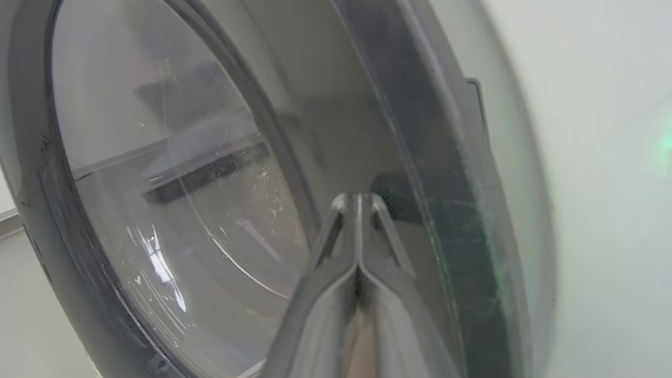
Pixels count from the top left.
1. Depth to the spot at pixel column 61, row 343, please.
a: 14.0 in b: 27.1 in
b
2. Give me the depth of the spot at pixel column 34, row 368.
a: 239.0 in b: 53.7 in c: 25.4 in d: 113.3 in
c
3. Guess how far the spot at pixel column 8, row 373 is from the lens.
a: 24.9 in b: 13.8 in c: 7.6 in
a
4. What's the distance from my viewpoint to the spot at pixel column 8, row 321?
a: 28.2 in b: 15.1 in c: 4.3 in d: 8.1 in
a
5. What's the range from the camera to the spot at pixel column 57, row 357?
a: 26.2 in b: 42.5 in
a
